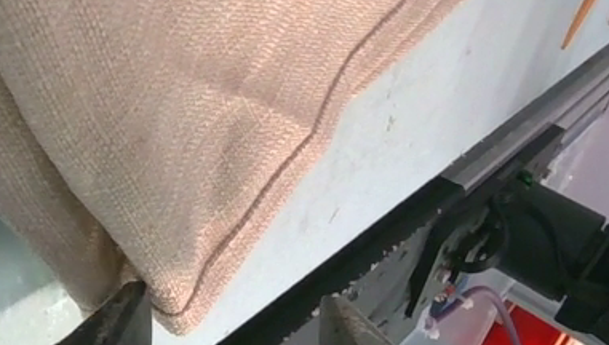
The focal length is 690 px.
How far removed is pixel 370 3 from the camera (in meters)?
0.189

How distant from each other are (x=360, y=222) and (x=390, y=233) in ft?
0.196

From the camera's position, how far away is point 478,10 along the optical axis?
282 mm

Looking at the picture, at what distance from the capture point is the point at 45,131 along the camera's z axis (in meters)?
0.106

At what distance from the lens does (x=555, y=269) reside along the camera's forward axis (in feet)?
1.409

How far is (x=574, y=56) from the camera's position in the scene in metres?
0.476

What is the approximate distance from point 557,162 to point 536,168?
117mm

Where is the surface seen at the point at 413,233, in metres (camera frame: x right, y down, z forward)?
(0.055, 0.032, 0.358)

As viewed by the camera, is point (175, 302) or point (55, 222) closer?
point (55, 222)

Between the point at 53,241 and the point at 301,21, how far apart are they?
0.257 ft

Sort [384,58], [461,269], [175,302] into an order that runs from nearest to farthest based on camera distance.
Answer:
[175,302] → [384,58] → [461,269]

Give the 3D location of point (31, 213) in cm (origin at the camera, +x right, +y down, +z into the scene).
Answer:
(-4.8, 0.7, 11.5)

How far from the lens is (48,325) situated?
149 mm

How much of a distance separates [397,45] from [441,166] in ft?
0.469

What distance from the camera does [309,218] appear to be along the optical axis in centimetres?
24.2

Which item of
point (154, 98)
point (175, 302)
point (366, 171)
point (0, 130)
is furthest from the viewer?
point (366, 171)

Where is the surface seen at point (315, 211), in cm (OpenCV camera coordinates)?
(0.3, 1.4, 24.6)

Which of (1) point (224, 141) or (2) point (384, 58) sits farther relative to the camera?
(2) point (384, 58)

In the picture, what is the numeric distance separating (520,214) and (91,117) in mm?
371

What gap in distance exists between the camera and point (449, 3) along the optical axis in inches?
9.07

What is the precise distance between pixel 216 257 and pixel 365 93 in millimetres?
92

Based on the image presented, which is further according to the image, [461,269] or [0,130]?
[461,269]

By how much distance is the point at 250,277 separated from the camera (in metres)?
0.224
